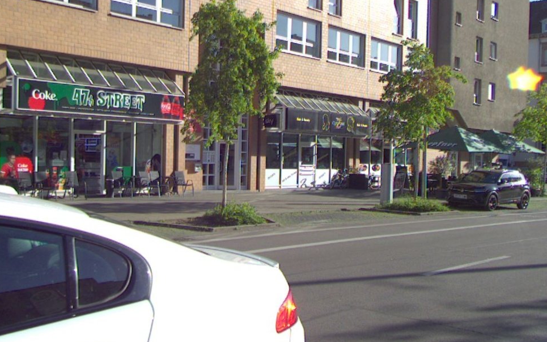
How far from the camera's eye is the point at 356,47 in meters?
31.5

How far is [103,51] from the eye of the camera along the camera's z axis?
61.5ft

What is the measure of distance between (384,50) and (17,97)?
26.8 meters

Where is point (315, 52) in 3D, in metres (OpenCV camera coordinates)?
(1.95, -5.61, 28.25)

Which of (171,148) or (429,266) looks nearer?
(429,266)

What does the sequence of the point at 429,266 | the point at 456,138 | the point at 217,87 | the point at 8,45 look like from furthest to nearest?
1. the point at 456,138
2. the point at 8,45
3. the point at 217,87
4. the point at 429,266

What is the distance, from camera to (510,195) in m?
24.6

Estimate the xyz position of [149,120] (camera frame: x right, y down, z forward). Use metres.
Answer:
(-4.45, -1.75, 19.79)

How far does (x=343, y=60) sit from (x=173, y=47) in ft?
36.2

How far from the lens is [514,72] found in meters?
44.4

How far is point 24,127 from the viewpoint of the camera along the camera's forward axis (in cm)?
2407

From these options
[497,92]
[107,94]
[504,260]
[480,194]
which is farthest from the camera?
[497,92]

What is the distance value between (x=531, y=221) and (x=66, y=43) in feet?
50.3

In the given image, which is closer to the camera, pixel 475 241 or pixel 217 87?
pixel 475 241

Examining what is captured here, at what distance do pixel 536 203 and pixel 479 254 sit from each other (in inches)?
716

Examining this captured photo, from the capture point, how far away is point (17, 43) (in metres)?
16.3

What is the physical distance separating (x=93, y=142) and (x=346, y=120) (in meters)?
12.5

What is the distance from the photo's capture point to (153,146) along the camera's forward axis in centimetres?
2228

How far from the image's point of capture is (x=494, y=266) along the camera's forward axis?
30.8ft

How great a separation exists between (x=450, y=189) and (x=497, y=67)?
20.8m

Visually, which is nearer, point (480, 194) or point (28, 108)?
point (28, 108)

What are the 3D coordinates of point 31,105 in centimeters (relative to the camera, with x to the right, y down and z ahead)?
(-738, -194, 1628)

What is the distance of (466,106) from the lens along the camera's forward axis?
38573 millimetres
